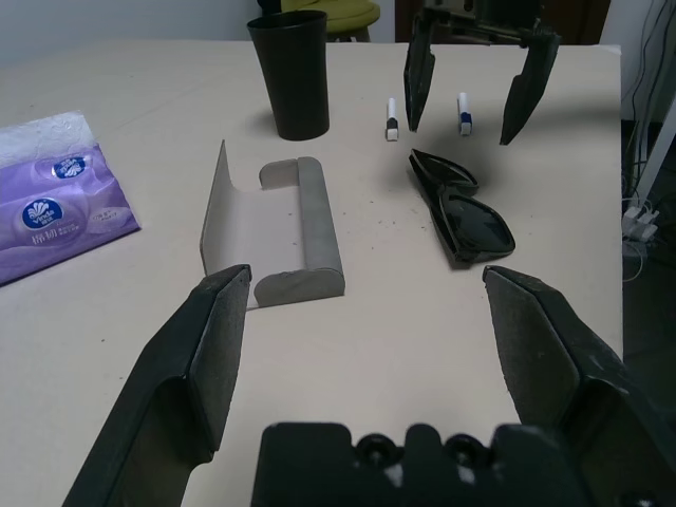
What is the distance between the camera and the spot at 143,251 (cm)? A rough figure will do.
Depth: 33 centimeters.
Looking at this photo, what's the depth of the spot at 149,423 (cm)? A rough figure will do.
That's 7 centimeters.
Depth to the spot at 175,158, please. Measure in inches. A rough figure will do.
I'd say 18 inches.
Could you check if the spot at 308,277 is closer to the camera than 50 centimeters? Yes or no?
Yes
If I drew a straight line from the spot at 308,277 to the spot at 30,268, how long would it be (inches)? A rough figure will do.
I get 9 inches.
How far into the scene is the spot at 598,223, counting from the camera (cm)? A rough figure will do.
The depth is 29 centimeters.
